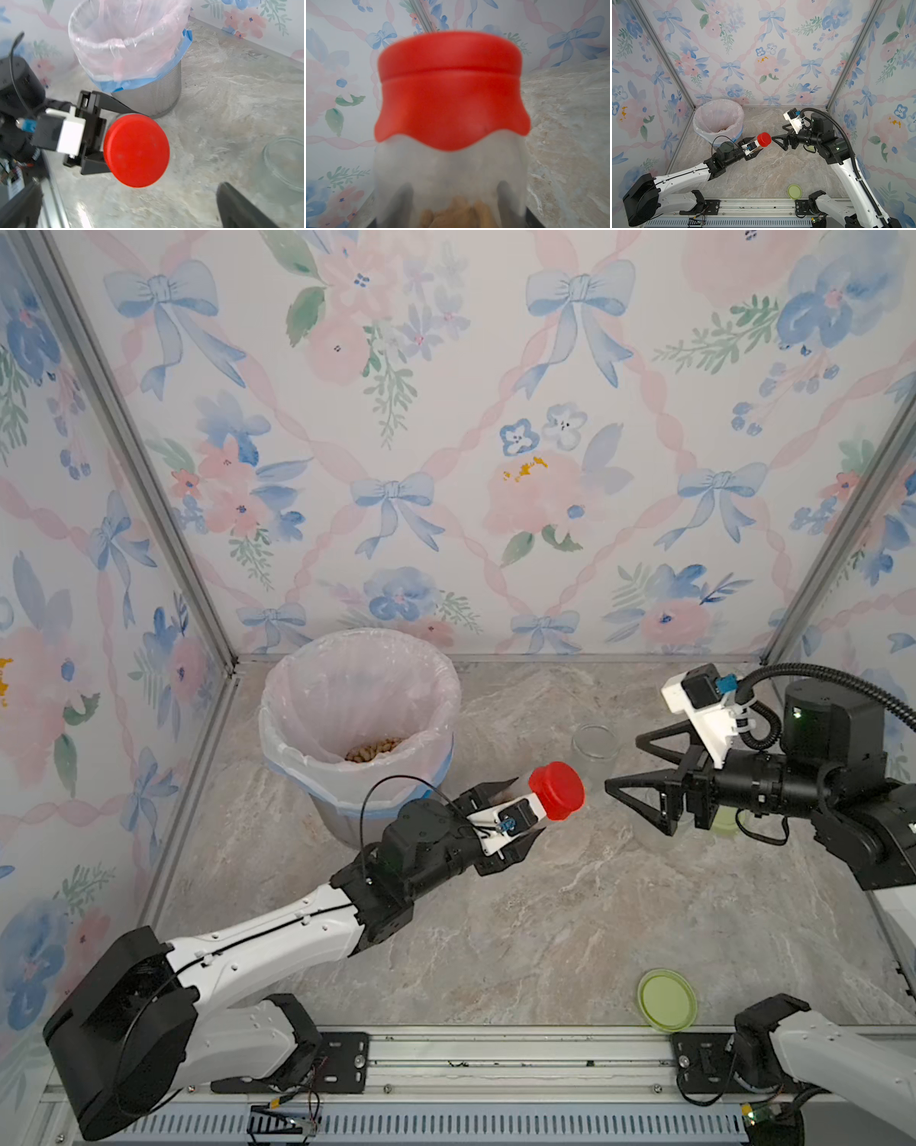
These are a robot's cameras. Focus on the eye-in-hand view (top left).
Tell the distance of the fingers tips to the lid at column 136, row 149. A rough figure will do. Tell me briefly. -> 8 cm away.
